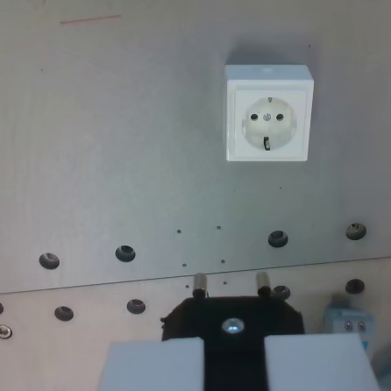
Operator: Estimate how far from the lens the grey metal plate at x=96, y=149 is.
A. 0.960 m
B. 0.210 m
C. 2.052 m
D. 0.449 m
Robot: D. 0.449 m
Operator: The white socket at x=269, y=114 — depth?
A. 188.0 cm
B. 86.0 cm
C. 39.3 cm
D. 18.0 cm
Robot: C. 39.3 cm
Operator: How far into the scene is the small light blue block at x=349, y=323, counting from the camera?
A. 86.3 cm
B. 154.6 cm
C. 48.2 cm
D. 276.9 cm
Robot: C. 48.2 cm
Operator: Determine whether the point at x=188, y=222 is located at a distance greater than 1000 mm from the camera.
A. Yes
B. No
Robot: B. No
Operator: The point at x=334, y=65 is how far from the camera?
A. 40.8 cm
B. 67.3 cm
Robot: A. 40.8 cm
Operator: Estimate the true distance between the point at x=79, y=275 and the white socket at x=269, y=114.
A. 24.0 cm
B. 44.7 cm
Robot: A. 24.0 cm
